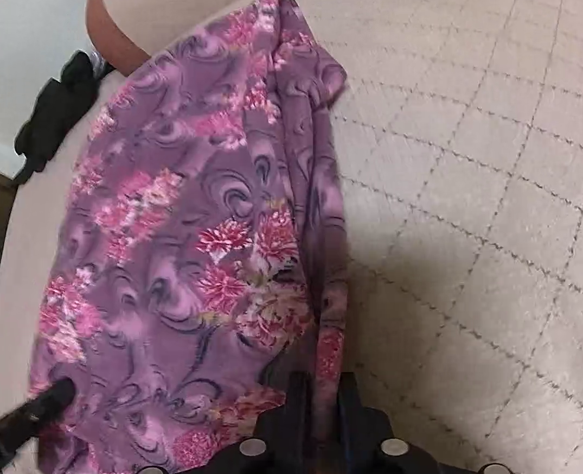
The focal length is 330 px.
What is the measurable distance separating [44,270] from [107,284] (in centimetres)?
29.4

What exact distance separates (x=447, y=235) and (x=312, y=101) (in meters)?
0.09

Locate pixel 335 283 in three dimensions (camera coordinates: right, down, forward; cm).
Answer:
(1.6, 1.7, 11.9)

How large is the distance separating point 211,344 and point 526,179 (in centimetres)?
15.5

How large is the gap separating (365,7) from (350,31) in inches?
1.70

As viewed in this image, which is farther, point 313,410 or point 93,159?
point 93,159

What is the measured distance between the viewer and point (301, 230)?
5.33 inches

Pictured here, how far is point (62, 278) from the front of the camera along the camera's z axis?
0.655ft

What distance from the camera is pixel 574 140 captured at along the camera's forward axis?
11.3 centimetres

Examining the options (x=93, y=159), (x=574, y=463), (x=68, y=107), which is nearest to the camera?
(x=574, y=463)

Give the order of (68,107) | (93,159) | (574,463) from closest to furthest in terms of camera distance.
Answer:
(574,463) < (93,159) < (68,107)

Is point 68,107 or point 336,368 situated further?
point 68,107

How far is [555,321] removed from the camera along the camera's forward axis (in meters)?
0.09

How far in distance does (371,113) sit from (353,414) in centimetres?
15.5

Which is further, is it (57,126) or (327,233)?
(57,126)

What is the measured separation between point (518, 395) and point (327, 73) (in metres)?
0.18

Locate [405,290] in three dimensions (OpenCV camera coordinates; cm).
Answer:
(4.6, 2.1, 12.8)

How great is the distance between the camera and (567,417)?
77mm

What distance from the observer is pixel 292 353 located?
11.7cm

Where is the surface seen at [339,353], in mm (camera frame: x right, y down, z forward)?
(16, 39, 107)

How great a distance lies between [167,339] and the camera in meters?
0.15

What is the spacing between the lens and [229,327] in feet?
0.43

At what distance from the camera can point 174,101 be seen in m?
0.22
